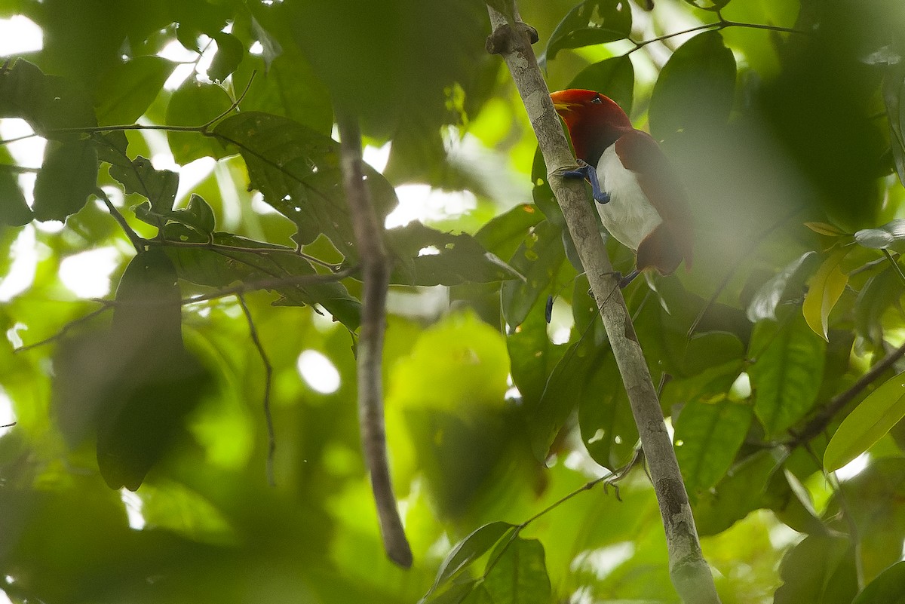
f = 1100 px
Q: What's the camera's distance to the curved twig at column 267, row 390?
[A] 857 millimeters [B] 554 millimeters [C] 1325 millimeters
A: A
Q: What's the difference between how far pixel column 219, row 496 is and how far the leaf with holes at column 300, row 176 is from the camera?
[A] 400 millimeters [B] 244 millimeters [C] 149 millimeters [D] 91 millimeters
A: B
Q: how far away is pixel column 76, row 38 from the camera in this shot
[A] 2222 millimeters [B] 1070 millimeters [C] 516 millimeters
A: C
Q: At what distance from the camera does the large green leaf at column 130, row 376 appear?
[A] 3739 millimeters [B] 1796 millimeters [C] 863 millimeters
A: C
